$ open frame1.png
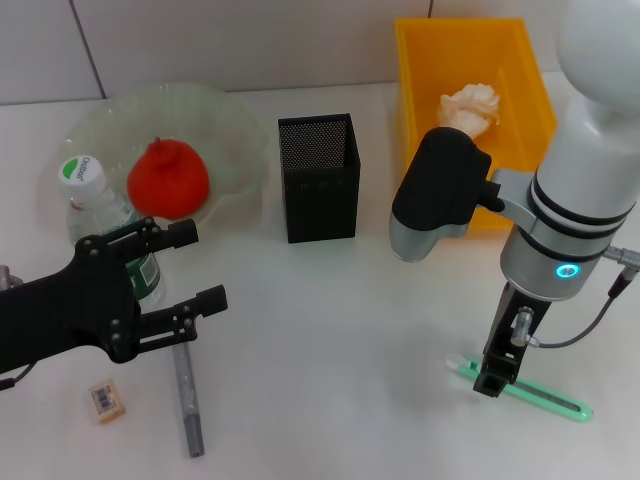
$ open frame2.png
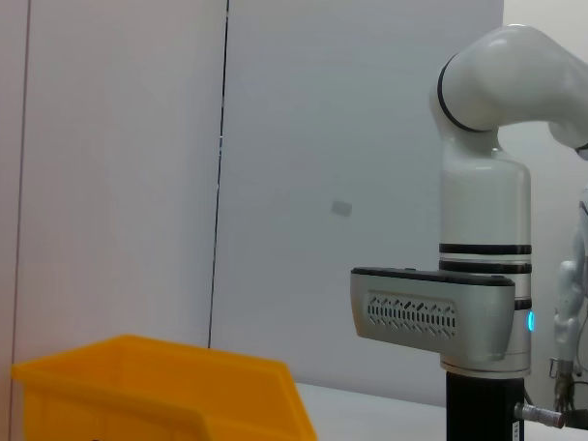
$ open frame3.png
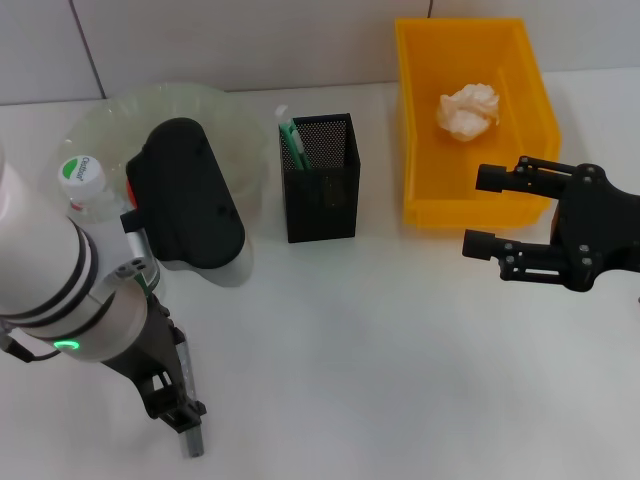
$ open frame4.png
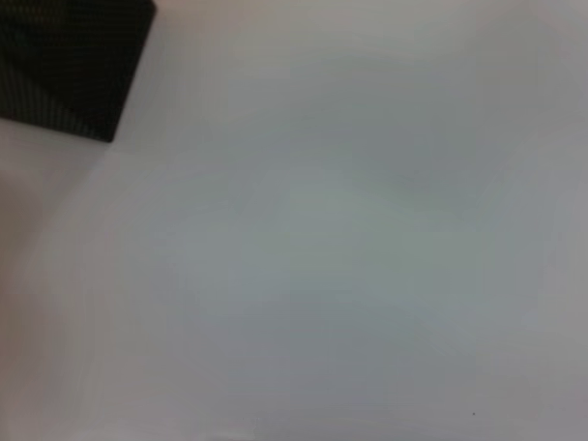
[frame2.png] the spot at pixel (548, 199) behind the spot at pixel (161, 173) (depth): 1.66 m
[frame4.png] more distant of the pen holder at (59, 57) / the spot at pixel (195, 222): the spot at pixel (195, 222)
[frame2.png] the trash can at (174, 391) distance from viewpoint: 0.56 m
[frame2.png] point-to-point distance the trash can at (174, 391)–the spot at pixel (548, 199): 2.18 m
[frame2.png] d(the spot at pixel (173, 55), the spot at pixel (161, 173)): 0.15 m
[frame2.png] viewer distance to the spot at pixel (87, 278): 0.62 m
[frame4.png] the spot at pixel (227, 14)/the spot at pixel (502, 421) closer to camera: the spot at pixel (502, 421)
